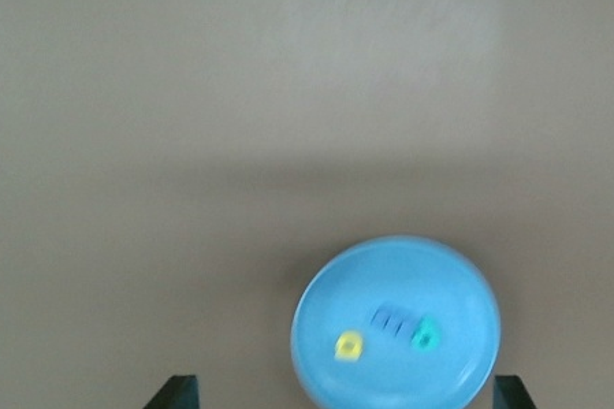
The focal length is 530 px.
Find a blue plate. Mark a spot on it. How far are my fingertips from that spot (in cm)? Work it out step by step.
Where the fingertips would meet: at (347, 389), depth ≈ 16.4 cm
Blue plate: at (395, 330), depth ≈ 52.3 cm
Forward = object depth − fingertip depth = 52.3 − 16.4 = 35.9 cm
Right of the fingertips ≈ 2.6 cm
Down from the fingertips ≈ 7.7 cm
Straight-line distance = √(forward² + right² + down²) = √(35.9² + 2.6² + 7.7²) = 36.8 cm
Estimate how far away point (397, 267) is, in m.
0.51
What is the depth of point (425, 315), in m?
0.52
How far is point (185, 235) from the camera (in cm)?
50.7
